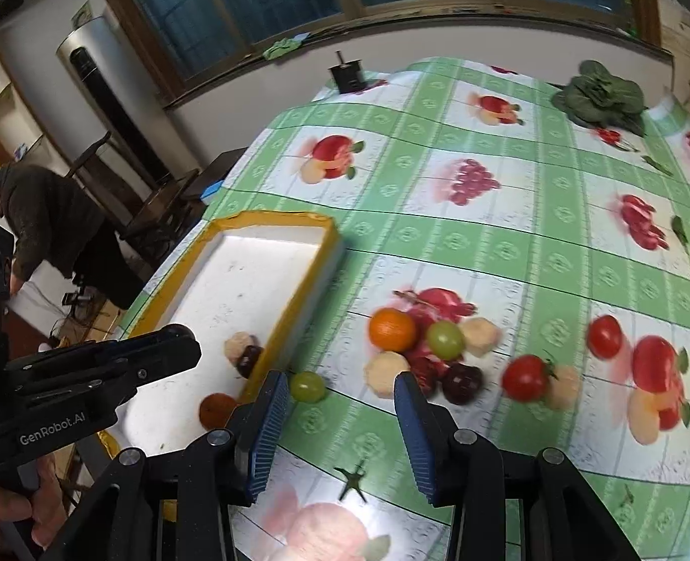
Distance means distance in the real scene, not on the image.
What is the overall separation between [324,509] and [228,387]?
136 mm

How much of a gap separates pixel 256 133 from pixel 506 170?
164.5 centimetres

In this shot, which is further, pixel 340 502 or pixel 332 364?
pixel 332 364

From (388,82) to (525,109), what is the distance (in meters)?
0.23

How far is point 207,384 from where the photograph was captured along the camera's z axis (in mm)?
259

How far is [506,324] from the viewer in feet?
0.70

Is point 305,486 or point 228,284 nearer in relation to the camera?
point 305,486

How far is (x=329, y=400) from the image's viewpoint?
221mm

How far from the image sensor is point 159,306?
1.017 ft

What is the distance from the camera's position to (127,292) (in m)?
1.27

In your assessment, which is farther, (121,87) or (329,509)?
(121,87)

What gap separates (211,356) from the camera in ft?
0.91

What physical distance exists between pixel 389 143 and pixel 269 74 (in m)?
1.30

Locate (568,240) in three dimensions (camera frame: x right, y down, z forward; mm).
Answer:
(210, -41, 234)

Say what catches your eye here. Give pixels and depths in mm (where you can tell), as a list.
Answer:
- person [44,219]
- green grape [445,339]: 202 mm
- loose green stem [353,478]: 178 mm
- orange [218,408]: 210 mm
- small black box [348,74]: 469 mm
- green fruit [308,386]: 213 mm

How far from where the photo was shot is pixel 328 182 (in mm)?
380

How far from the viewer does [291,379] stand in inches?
9.46

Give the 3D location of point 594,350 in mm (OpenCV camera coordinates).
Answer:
(181, 47, 165)
